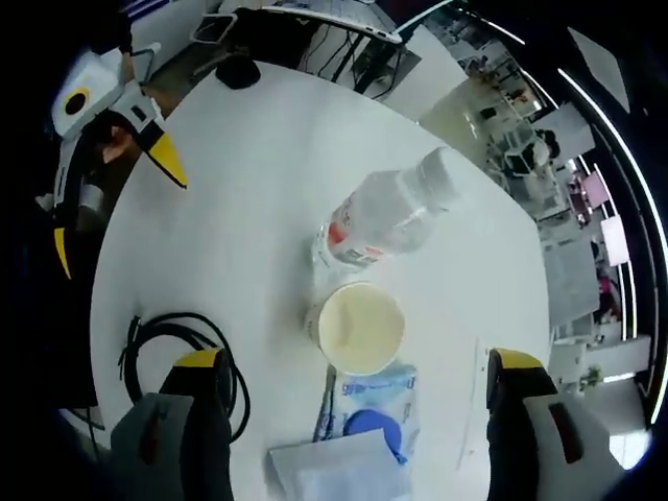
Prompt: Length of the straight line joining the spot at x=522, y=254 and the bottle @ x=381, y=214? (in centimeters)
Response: About 64.0 centimetres

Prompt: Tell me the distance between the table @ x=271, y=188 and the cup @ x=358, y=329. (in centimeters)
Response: About 18.0 centimetres

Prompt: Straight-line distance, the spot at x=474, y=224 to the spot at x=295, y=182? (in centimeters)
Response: About 36.5 centimetres

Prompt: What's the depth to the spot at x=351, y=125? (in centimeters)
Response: About 32.4 centimetres

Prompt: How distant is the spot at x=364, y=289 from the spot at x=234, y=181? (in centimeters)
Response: About 18.8 centimetres

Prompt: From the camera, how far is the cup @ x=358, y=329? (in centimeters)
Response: About 16.9 centimetres

